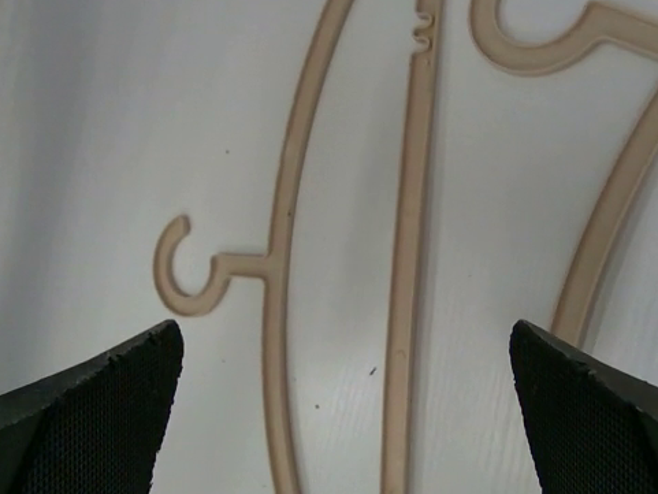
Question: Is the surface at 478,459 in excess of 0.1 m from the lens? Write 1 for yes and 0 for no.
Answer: 1

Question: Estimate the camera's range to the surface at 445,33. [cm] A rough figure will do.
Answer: 31

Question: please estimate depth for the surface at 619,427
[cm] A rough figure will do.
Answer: 9

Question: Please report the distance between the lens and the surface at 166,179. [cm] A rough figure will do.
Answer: 44

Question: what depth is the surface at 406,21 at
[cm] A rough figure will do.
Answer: 33

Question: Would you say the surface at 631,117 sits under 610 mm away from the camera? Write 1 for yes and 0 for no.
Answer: 1

